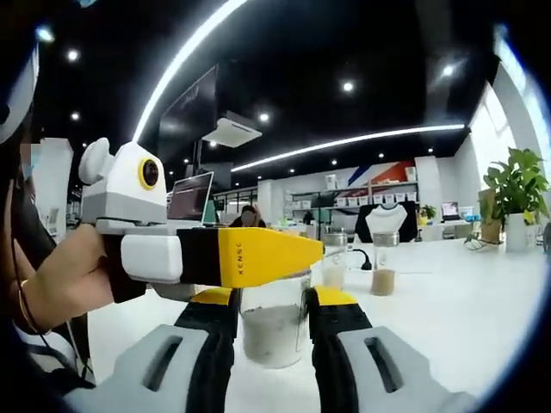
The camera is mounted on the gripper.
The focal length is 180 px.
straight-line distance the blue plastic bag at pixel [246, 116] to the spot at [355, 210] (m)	Can't see any blue plastic bag.
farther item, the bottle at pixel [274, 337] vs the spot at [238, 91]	spot at [238, 91]
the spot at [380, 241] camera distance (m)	0.29
